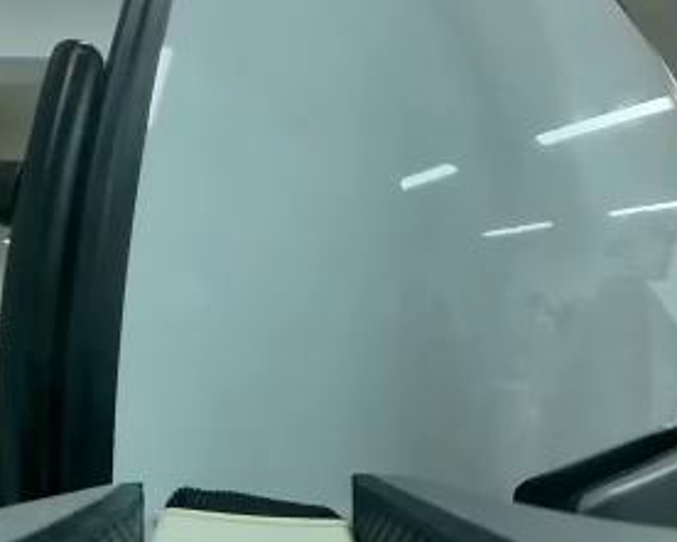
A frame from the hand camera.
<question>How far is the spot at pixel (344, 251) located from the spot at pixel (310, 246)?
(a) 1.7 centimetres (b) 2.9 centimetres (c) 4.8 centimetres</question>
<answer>(a)</answer>
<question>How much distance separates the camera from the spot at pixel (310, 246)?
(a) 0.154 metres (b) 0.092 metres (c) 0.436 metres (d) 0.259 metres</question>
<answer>(a)</answer>
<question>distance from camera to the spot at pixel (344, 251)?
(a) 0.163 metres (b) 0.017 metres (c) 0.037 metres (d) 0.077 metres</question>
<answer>(a)</answer>
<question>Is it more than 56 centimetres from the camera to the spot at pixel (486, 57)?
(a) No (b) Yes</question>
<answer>(a)</answer>
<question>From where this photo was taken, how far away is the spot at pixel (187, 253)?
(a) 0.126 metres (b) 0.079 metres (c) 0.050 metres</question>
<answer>(a)</answer>
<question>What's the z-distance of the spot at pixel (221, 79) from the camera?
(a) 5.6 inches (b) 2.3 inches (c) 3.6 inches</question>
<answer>(a)</answer>
